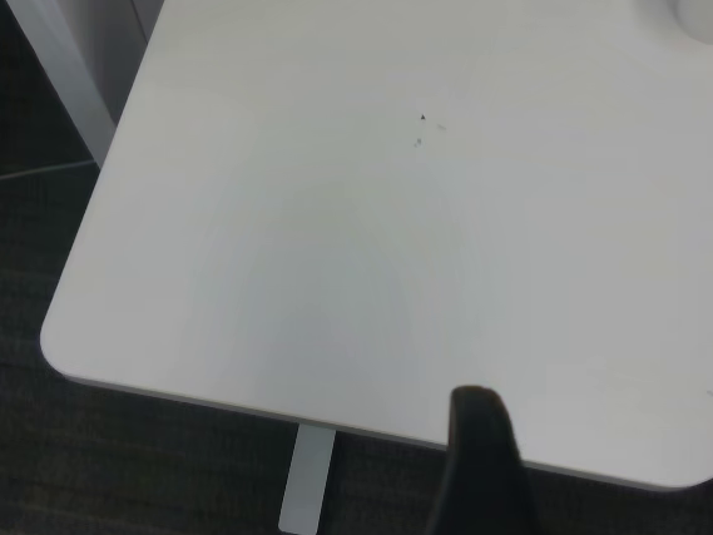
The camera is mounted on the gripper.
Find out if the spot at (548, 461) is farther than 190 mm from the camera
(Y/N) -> Y
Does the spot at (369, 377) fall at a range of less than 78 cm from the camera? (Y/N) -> Y
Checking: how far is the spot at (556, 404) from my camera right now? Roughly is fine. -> Estimated at 48 cm.
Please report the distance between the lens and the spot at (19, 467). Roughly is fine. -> Its depth is about 141 cm.
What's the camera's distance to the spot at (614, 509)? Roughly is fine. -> Roughly 133 cm from the viewpoint.
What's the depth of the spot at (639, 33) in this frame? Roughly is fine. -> The camera is 59 cm from the spot at (639, 33).
